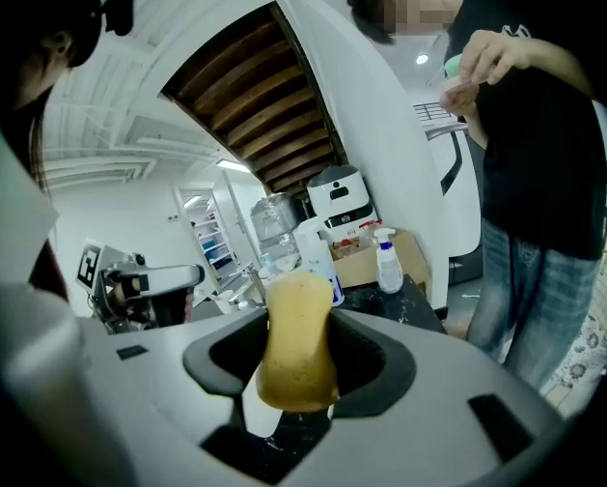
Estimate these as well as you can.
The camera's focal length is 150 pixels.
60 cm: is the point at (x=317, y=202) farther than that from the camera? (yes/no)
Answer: yes
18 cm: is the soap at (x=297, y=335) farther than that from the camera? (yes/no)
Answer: no
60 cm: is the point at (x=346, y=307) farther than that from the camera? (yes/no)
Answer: no
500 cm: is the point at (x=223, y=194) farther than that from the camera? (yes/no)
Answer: no
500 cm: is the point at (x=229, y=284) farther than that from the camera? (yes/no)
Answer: no
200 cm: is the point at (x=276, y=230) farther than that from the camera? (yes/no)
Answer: no
